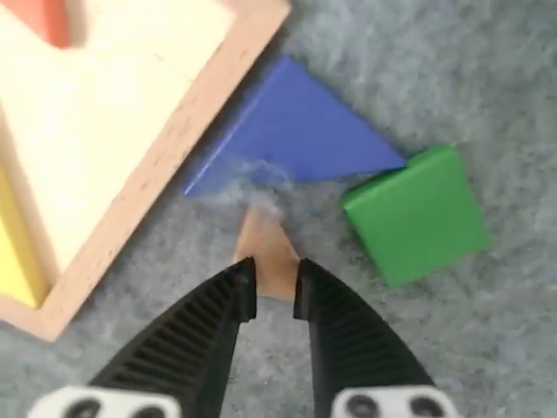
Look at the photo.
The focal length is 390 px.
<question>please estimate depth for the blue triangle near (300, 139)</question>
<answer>Depth: 10.5 centimeters.</answer>
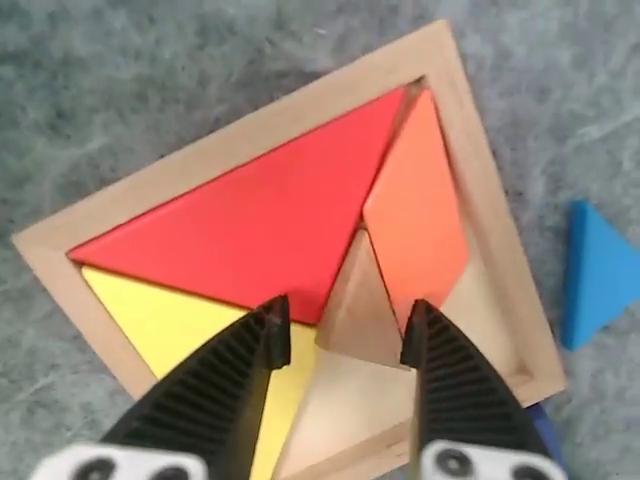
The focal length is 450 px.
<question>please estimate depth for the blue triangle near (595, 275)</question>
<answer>Depth: 13.8 centimeters.</answer>
